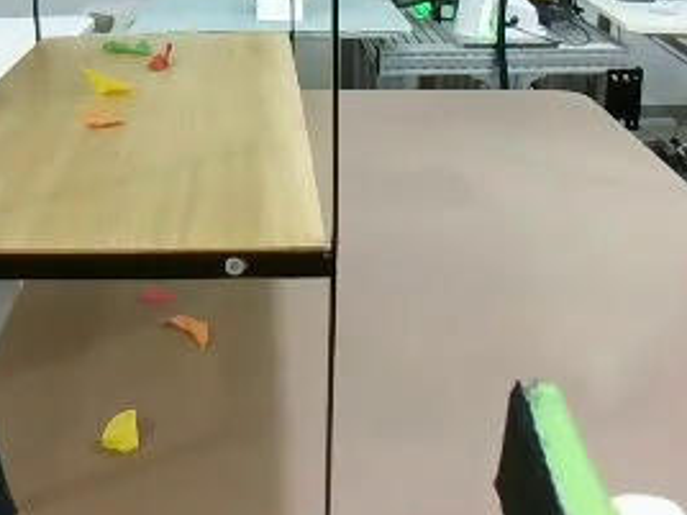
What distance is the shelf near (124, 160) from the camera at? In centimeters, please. Looks like 43.1 cm.
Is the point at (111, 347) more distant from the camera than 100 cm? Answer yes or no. no
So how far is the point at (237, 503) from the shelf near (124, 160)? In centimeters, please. Roughly 17.9 cm.
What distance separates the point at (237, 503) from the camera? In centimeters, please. Estimated at 45.0 cm.
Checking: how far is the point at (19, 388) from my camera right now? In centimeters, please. The point at (19, 388) sits about 53.5 cm away.
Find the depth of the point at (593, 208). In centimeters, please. Roughly 80.1 cm from the viewpoint.
